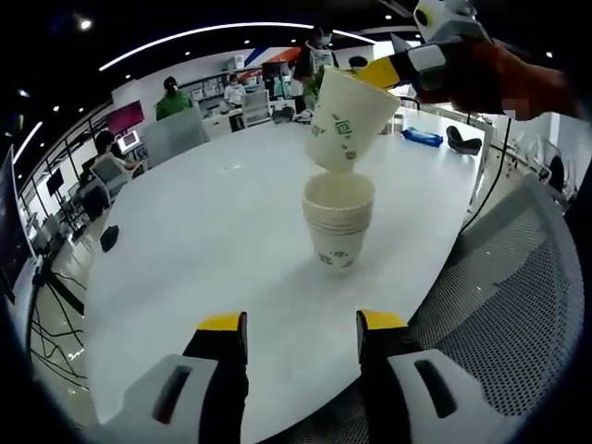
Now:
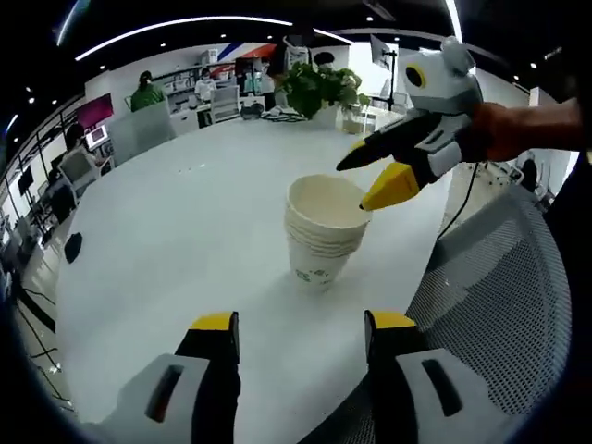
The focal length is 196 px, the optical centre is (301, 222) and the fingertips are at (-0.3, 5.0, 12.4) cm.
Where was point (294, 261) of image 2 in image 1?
[316, 246]
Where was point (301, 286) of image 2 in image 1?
[323, 268]
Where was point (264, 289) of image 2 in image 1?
[287, 273]
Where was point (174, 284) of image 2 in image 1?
[204, 272]
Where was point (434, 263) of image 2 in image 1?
[454, 257]
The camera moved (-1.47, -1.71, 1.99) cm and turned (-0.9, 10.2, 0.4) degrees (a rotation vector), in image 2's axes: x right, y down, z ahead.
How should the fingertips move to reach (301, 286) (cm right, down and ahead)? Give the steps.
In image 1: (323, 268)
Lens distortion: too large to triangulate
Estimated depth ≈ 21.6 cm
Right of the camera ≈ 0.0 cm
Down from the camera ≈ 7.3 cm
Offset = (right, down, depth) − fingertips = (0.0, 7.3, 21.6) − (-0.3, 5.0, 12.4) = (0.3, 2.3, 9.2) cm
If I closed now, would that point be between the fingertips? no
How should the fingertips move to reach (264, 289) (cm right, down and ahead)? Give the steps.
In image 1: (287, 273)
Lens distortion: too large to triangulate
Estimated depth ≈ 22.3 cm
Right of the camera ≈ -4.5 cm
Down from the camera ≈ 8.1 cm
Offset = (right, down, depth) − fingertips = (-4.5, 8.1, 22.3) − (-0.3, 5.0, 12.4) = (-4.2, 3.1, 9.9) cm
If I closed now, would that point be between the fingertips? no
